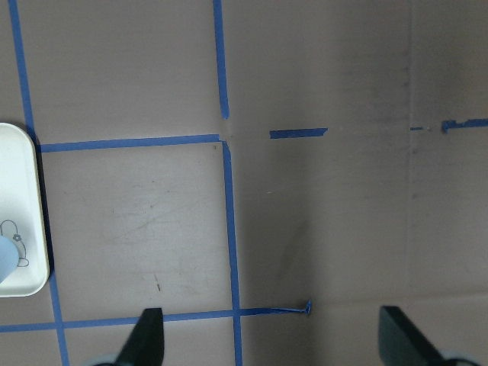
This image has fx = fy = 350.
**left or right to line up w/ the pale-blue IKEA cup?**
Left.

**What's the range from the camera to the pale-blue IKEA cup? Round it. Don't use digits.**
Seventeen inches.

